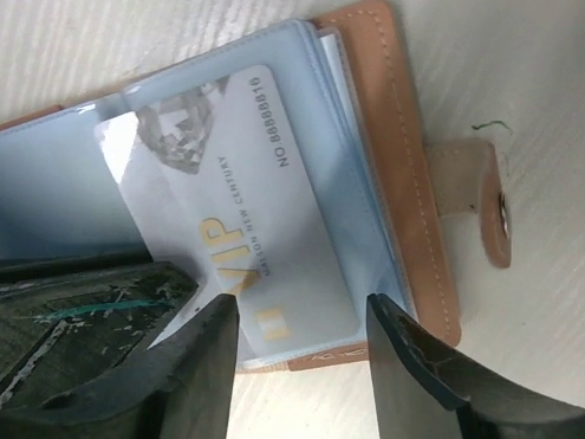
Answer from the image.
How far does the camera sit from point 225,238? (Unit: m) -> 0.153
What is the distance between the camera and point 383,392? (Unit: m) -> 0.123
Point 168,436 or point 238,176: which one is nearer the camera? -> point 168,436
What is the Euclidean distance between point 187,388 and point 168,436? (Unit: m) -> 0.012
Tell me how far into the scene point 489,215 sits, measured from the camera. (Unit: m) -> 0.148
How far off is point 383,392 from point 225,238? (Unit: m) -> 0.064
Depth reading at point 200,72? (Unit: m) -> 0.143
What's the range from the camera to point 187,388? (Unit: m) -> 0.087
